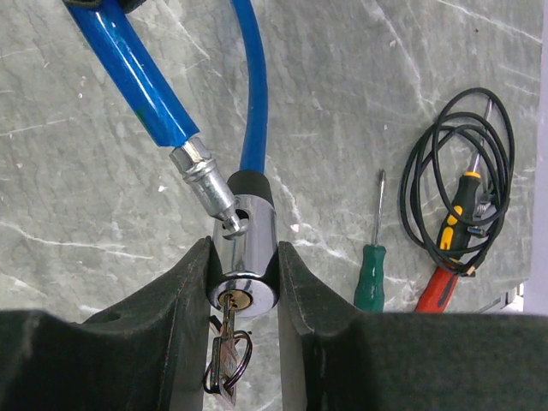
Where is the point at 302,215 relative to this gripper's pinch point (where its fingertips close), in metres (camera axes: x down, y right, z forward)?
(-0.009, 0.037, 0.183)

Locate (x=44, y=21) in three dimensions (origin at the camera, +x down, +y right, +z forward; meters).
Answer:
(-0.109, -0.137, 0.213)

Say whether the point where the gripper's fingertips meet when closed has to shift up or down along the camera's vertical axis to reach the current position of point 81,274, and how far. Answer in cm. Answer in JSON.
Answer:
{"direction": "down", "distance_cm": 2.9}

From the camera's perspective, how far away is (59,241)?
23.8 centimetres

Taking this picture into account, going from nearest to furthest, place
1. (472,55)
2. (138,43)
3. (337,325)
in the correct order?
(337,325)
(138,43)
(472,55)

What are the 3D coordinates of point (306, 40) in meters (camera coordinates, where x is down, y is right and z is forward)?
(-0.135, 0.027, 0.304)

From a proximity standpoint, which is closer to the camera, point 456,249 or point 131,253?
point 131,253

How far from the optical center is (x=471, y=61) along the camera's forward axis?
0.409 meters

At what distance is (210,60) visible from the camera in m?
0.267

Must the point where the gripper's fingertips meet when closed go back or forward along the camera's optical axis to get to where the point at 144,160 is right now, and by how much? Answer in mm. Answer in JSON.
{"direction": "forward", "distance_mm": 107}

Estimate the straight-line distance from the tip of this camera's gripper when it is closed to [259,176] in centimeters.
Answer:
3.1

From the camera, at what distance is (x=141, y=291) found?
91 millimetres

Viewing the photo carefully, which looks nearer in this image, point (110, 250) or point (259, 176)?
point (259, 176)

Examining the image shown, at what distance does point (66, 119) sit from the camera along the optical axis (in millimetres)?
228

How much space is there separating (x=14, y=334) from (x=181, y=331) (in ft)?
0.160

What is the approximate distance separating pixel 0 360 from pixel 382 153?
366 millimetres

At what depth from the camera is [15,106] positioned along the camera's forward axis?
0.213 meters

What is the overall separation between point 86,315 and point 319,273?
0.661 feet

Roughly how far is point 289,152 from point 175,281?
0.751 ft

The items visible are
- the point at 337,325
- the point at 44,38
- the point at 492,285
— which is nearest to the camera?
the point at 337,325

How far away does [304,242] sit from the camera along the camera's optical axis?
1.112 feet

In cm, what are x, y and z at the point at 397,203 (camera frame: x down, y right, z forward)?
(-0.2, 12.8, 39.0)

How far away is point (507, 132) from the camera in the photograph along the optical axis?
0.459 metres

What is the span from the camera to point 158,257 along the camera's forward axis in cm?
27.3

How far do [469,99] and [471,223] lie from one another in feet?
0.455

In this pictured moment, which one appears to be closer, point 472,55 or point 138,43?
point 138,43

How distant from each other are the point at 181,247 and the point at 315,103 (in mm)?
164
